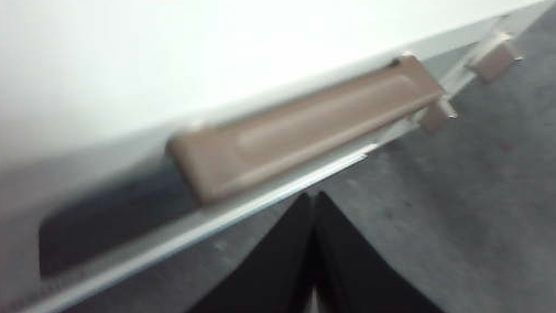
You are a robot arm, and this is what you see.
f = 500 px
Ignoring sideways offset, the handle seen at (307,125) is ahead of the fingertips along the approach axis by 79 mm.
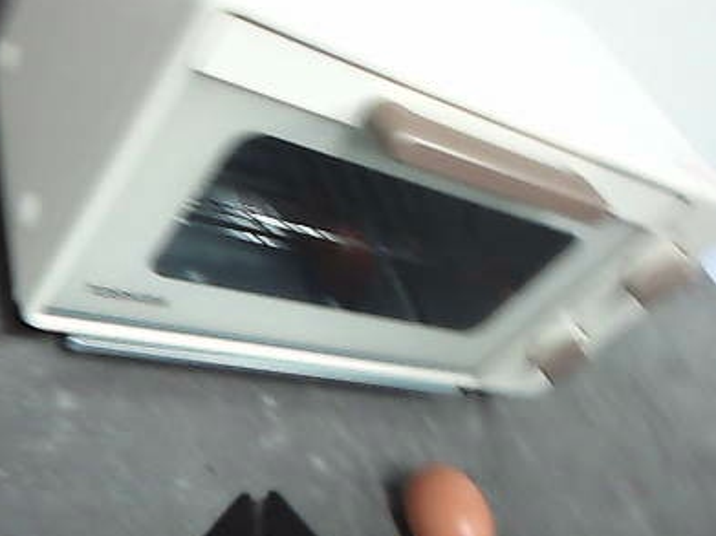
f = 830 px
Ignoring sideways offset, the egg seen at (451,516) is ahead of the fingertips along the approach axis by 275 mm.
